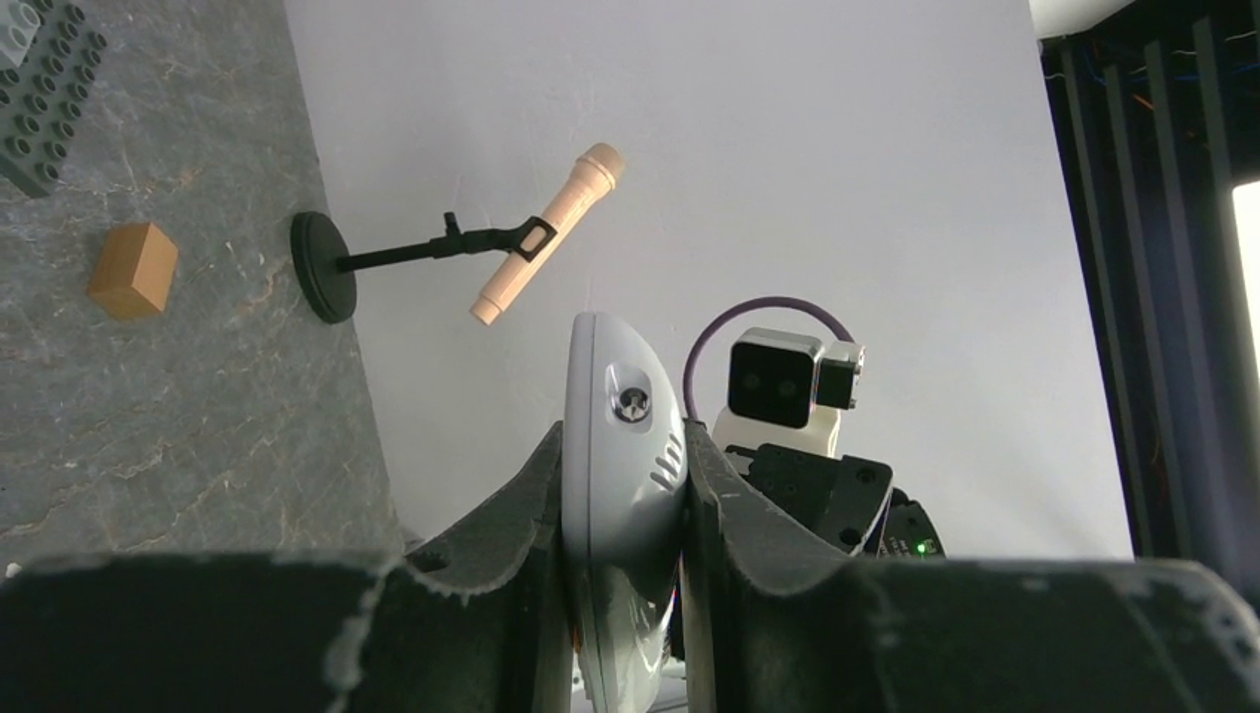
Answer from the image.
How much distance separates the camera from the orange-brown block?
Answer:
341 millimeters
